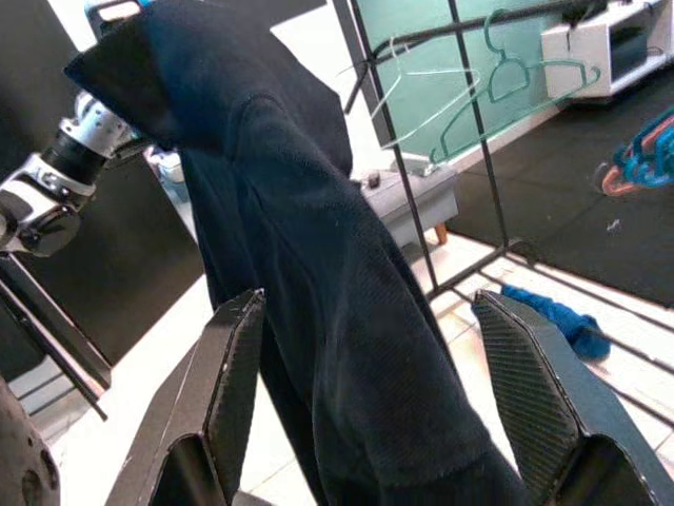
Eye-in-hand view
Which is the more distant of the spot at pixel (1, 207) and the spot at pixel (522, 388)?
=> spot at pixel (1, 207)
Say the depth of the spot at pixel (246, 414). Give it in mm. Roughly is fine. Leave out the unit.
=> 87
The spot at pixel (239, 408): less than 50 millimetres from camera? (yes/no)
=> No.
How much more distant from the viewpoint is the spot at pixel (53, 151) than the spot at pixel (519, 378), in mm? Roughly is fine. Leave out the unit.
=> 335
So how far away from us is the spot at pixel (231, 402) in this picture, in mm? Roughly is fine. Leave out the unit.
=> 77
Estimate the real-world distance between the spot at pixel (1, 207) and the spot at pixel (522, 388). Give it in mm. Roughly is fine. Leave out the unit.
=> 478
